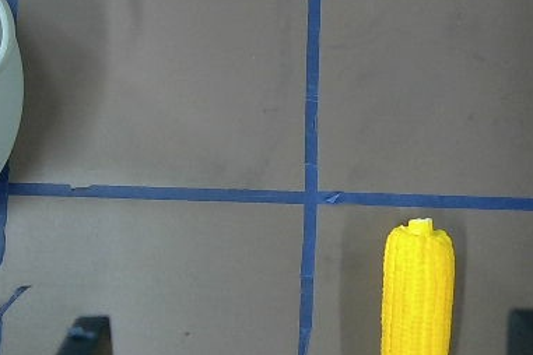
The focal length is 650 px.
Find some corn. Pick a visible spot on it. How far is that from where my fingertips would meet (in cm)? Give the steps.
Where the fingertips would meet: pixel (306, 328), depth ≈ 16.0 cm
Corn: pixel (417, 281), depth ≈ 45.9 cm
Forward = object depth − fingertip depth = 45.9 − 16.0 = 29.9 cm
Right of the fingertips ≈ 10.2 cm
Down from the fingertips ≈ 7.5 cm
Distance = √(forward² + right² + down²) = √(29.9² + 10.2² + 7.5²) = 32.5 cm
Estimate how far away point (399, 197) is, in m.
0.51
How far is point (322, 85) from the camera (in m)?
0.51
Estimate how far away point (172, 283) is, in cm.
50.7
